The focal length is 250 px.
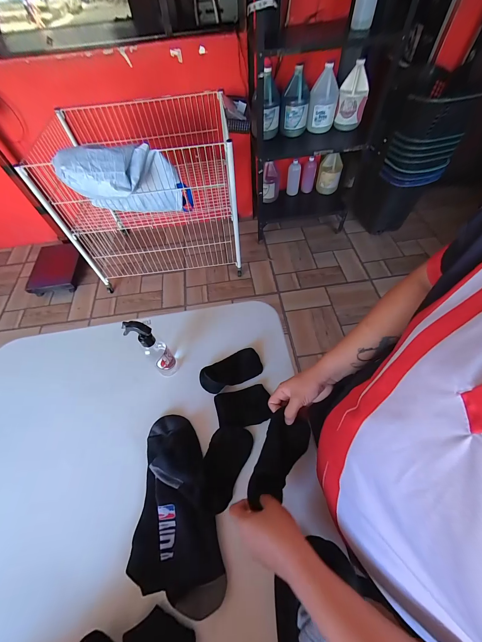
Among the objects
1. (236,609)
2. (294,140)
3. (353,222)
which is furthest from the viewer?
(353,222)

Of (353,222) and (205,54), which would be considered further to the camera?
(353,222)

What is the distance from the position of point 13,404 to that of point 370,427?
831 mm

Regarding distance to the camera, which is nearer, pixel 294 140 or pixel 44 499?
pixel 44 499

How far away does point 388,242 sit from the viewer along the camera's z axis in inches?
69.74

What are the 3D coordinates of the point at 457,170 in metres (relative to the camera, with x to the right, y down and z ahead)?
(1.354, -0.941, 1.571)

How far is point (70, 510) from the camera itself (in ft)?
2.06

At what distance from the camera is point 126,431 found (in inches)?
30.55

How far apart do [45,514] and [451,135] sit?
2188mm

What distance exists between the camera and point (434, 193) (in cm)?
164.5

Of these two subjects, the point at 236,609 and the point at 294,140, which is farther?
the point at 294,140

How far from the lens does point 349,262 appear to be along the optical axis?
1690mm

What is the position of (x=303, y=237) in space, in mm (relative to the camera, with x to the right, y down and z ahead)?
(457, -610, 1830)

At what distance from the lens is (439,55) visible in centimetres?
133.4

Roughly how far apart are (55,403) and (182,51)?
1569 millimetres

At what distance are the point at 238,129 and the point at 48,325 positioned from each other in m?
1.56

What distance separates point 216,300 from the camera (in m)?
1.59

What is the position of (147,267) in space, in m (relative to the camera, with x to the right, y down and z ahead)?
(-0.623, -0.356, 1.670)

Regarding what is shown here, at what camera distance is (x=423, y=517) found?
0.602 ft

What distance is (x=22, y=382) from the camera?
66.4 centimetres

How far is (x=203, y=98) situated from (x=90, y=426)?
1654 millimetres

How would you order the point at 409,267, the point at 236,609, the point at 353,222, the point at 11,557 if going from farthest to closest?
1. the point at 353,222
2. the point at 409,267
3. the point at 11,557
4. the point at 236,609

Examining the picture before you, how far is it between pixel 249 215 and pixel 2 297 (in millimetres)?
1833
